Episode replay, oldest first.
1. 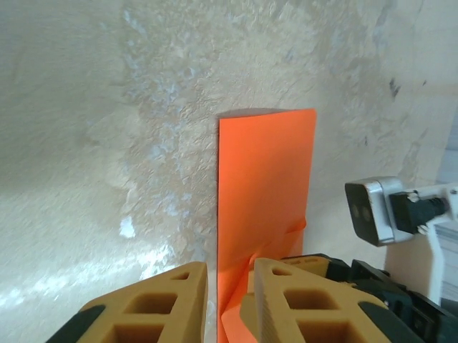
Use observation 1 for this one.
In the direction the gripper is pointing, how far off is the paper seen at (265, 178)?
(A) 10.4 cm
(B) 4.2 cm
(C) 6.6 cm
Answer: A
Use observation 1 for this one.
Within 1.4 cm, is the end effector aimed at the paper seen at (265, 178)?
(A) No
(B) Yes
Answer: A
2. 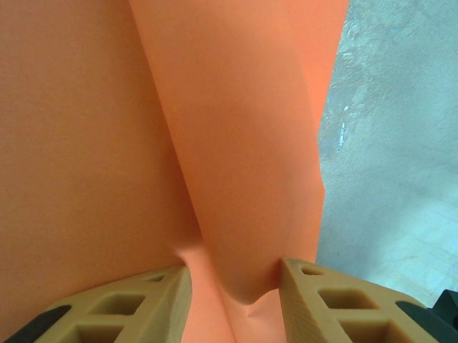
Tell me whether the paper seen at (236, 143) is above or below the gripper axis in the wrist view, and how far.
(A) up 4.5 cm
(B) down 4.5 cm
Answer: A
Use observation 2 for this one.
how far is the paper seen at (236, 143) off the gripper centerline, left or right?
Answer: Right 0.2 cm.
